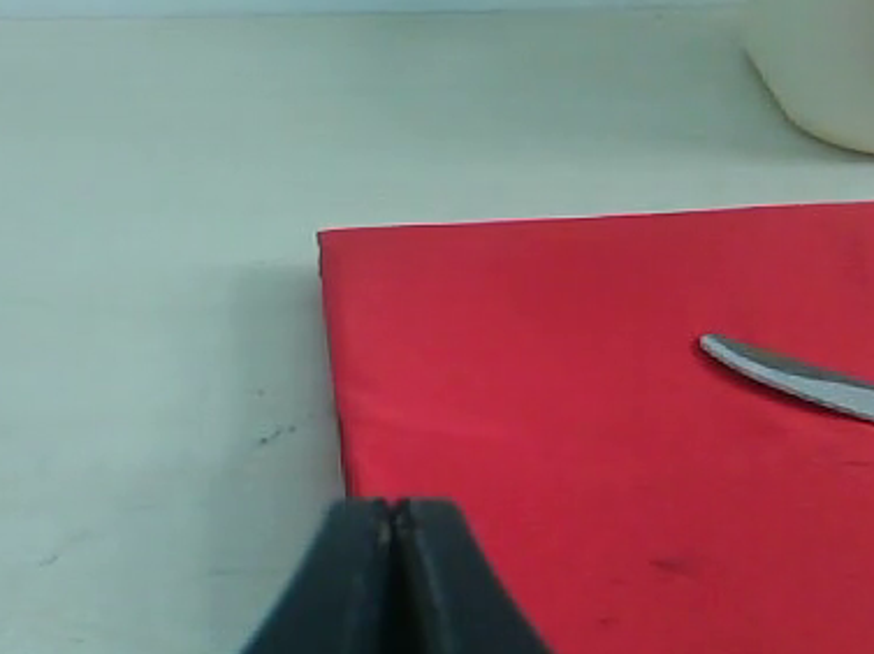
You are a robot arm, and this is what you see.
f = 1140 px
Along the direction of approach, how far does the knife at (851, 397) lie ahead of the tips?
About 22.4 centimeters
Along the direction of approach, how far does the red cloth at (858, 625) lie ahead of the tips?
About 14.9 centimeters
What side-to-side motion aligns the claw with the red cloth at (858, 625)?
12.1 centimeters to the right
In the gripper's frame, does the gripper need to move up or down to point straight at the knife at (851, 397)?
Down
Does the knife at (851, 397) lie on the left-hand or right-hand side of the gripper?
Right
